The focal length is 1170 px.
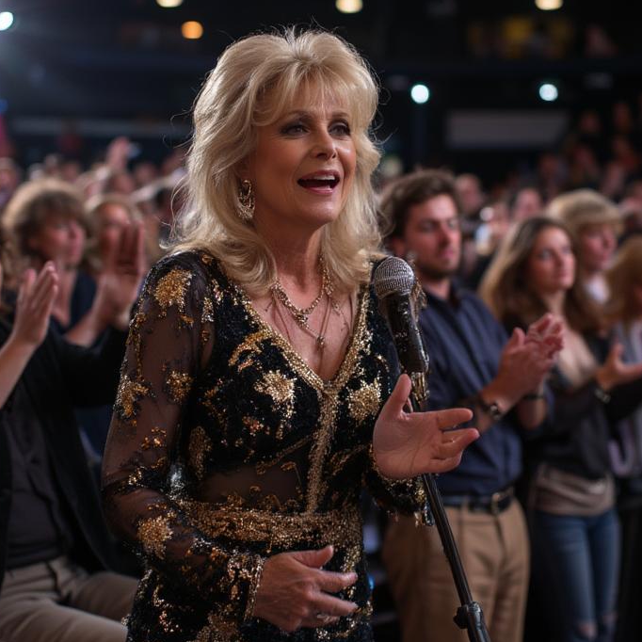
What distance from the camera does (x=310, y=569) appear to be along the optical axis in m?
1.40

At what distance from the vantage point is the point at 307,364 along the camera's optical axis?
1.60 meters

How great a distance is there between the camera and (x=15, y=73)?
52.8 feet

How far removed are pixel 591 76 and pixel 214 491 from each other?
16691 mm

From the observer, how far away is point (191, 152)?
173 centimetres

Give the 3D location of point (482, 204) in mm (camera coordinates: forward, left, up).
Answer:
(7503, -1040, 749)

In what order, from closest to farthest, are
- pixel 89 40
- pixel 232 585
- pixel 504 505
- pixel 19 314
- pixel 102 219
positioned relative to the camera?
pixel 232 585 → pixel 19 314 → pixel 504 505 → pixel 102 219 → pixel 89 40

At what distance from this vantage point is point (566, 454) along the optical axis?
310 cm

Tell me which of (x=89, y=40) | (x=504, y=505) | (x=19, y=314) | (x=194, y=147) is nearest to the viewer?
(x=194, y=147)

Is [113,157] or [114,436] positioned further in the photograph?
[113,157]

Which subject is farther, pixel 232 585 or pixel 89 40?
pixel 89 40

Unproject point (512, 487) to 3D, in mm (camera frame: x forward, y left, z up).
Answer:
(2983, -490, -425)

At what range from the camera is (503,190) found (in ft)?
35.8

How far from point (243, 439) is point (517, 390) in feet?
3.05

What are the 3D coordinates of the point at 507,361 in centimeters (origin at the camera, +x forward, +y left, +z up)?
(228, -36, -8)

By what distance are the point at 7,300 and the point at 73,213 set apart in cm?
118

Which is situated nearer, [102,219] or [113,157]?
[102,219]

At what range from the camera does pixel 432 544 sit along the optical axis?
8.96 ft

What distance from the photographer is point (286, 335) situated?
1.63m

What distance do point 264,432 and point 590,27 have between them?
16.8 meters

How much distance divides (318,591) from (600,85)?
17.1m

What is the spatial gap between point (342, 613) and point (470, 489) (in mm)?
1404

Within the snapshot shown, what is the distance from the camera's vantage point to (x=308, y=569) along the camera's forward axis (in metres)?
1.39
